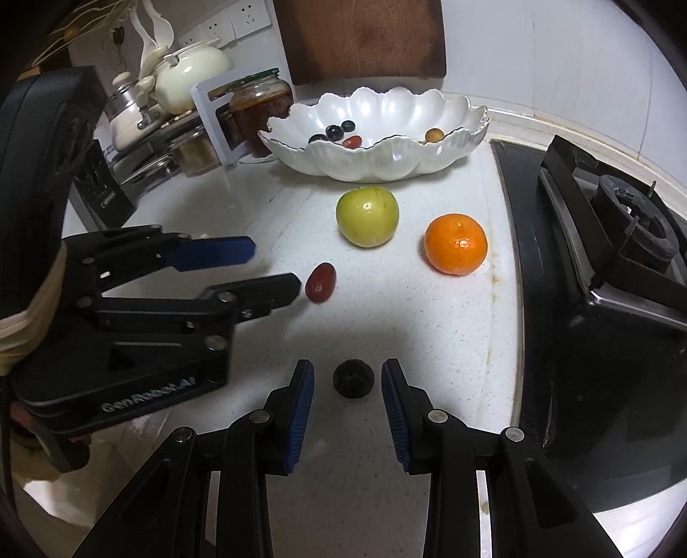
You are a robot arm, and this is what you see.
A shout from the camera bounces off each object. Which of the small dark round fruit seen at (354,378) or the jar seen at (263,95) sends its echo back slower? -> the jar
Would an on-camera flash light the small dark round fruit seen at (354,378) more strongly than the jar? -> yes
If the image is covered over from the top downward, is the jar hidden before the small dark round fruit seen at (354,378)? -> yes
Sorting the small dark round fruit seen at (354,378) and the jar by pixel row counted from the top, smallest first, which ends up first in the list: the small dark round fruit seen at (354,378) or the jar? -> the jar
